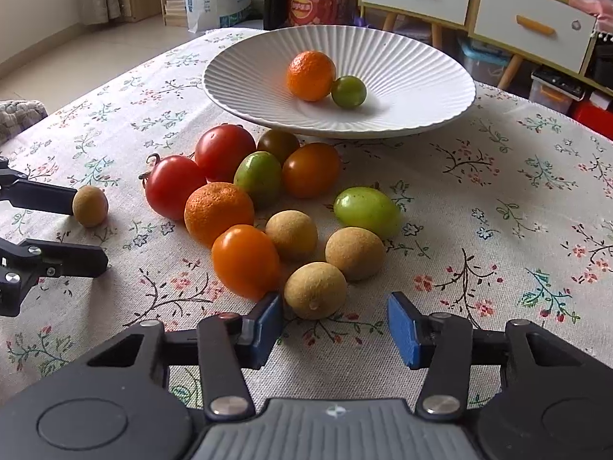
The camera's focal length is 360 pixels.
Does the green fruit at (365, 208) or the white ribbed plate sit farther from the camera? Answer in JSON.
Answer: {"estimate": "white ribbed plate"}
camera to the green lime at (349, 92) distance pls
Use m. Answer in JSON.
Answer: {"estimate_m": 0.259}
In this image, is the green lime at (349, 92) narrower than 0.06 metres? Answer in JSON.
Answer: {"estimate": true}
